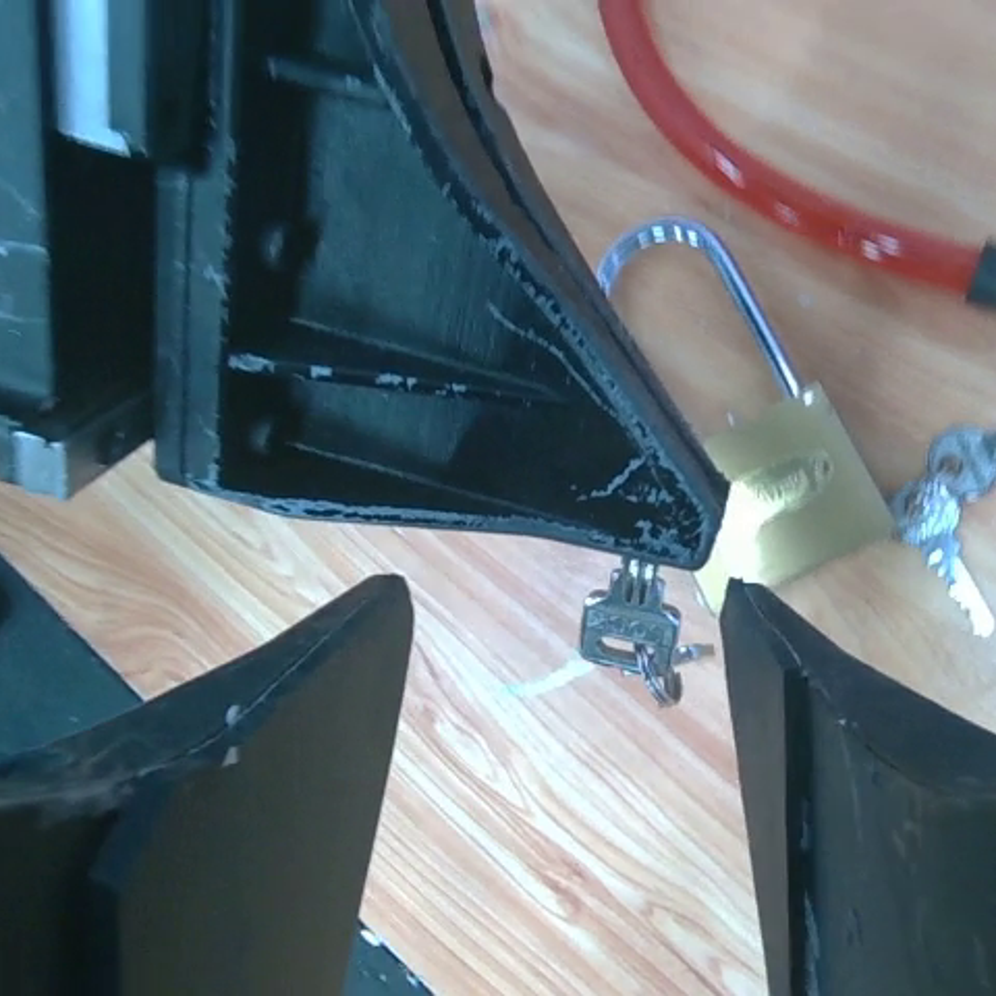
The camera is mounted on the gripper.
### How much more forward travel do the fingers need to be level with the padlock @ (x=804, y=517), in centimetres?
6.8 cm

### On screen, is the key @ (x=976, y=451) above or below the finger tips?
above

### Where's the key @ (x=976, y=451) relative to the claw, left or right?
right

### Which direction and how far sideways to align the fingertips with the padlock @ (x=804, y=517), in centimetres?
6.2 cm to the right

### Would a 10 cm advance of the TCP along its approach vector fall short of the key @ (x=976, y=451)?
no

